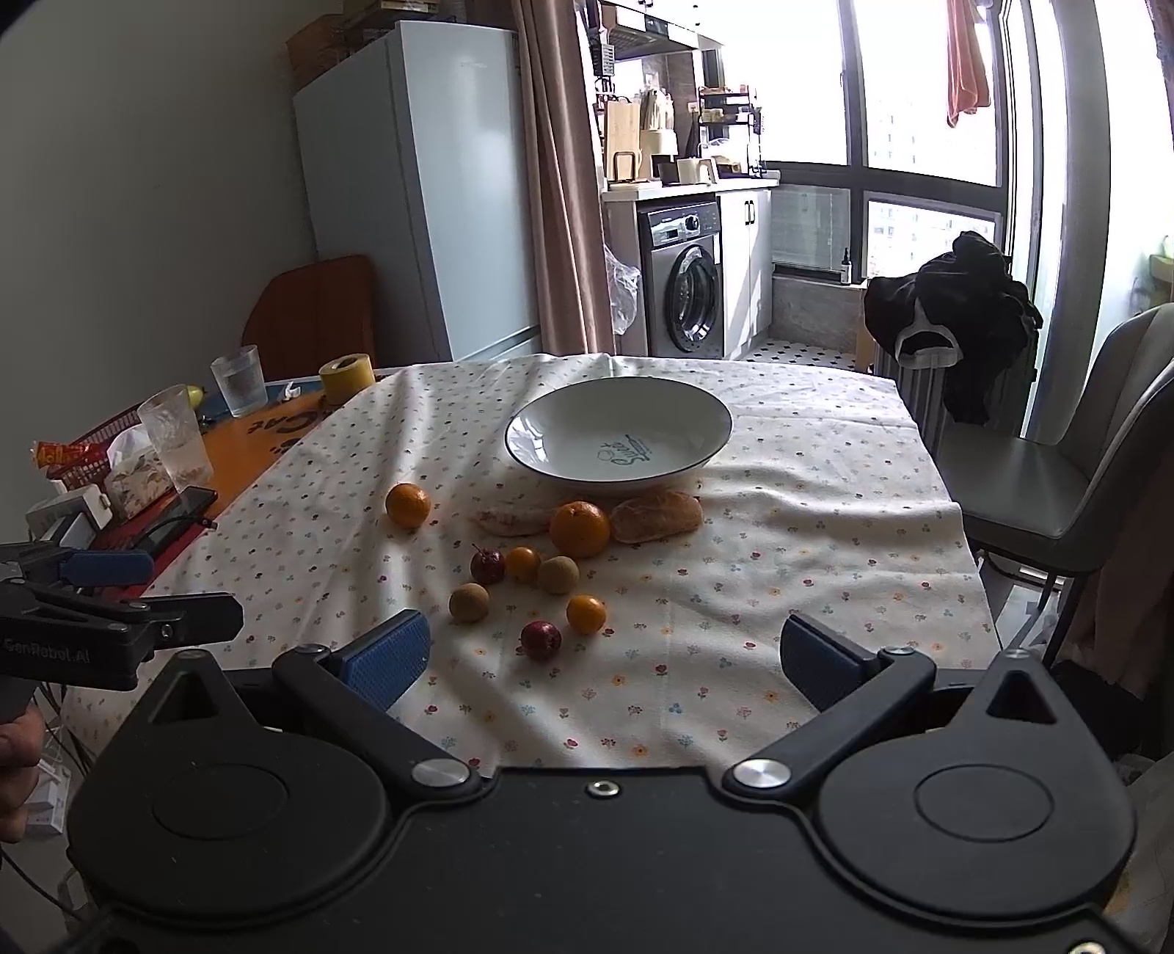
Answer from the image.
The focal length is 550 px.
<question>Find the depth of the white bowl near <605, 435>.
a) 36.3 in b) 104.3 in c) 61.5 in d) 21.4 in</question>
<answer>d)</answer>
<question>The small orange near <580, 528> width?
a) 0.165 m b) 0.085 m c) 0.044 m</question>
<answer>c)</answer>
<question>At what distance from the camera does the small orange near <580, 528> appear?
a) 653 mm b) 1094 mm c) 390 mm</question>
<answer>c)</answer>
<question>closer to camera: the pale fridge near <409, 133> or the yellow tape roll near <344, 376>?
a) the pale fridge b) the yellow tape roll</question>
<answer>b)</answer>
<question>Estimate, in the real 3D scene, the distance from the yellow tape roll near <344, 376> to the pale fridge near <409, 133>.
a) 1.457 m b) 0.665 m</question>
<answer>b)</answer>
